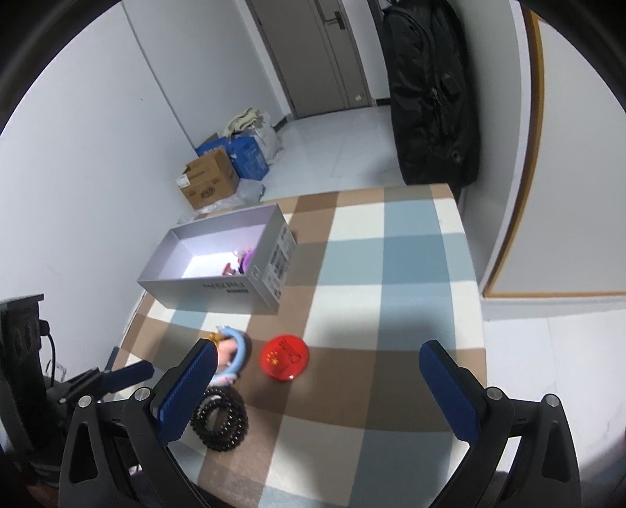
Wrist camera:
The cardboard carton near (x=207, y=180) vs the red disc near (x=285, y=356): how much deeper into the scene is the first? Reply in plain English.
Answer:
83.9 centimeters more distance.
The spot at pixel (x=391, y=149) vs the black bag near (x=430, y=90): how much deeper into the scene is the first? Reply in plain English.
Answer:
97.2 centimeters more distance.
The spot at pixel (x=519, y=256) vs the spot at pixel (x=507, y=204): how much deeper into the scene is the first? Reply in plain English.
Answer:
7.1 centimeters more distance.
